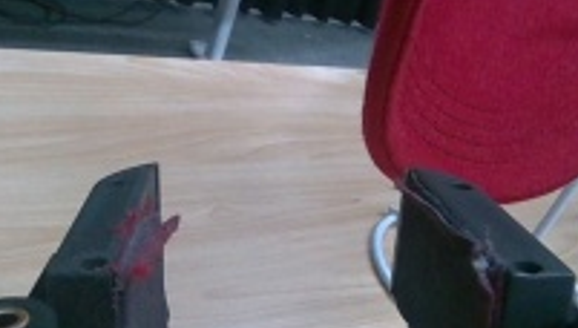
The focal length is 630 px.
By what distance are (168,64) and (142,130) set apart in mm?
112

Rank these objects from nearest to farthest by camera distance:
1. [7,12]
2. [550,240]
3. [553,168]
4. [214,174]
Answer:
[553,168], [214,174], [550,240], [7,12]

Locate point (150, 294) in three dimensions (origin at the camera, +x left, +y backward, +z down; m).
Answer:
(0.020, -0.086, 0.019)

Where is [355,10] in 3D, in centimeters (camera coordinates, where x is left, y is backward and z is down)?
(-27.7, -279.5, -66.4)

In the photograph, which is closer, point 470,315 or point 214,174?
point 470,315

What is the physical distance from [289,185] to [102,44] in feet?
5.362

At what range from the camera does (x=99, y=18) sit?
2.036 metres

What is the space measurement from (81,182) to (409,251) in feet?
0.854

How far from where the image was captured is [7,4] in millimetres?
1906

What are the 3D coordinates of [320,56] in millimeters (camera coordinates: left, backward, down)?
(-112, -2419, -405)

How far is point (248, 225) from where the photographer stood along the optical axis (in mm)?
348

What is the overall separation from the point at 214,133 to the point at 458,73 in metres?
0.242

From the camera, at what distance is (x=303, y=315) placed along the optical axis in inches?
11.89

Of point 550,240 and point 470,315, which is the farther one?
point 550,240

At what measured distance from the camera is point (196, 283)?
11.59 inches

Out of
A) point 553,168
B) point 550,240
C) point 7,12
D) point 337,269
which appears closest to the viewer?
point 553,168

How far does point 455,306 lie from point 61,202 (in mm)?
261

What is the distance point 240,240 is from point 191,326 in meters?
0.073

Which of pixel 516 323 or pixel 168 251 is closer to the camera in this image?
pixel 516 323

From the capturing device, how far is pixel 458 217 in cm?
9.1

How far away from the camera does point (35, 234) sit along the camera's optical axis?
285 mm

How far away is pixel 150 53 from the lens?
6.375 feet

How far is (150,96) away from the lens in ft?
1.436
